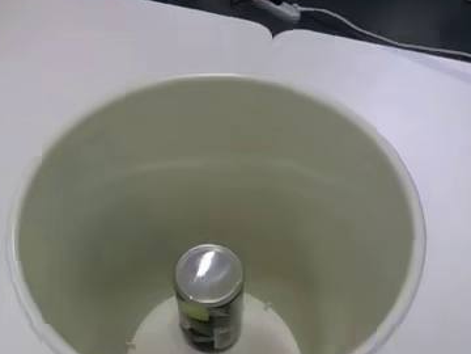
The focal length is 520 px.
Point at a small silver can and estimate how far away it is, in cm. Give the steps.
Pixel: (208, 287)
Endpoints: (177, 298), (242, 298)
Span in pixels = 242 - 177 = 65 px
Physical span ≈ 4.6 cm
Depth = focal length * physical span / span in pixels = 520 * 4.6 / 65 = 36.8 cm
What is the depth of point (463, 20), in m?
2.070
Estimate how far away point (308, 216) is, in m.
0.356
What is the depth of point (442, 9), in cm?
211.8
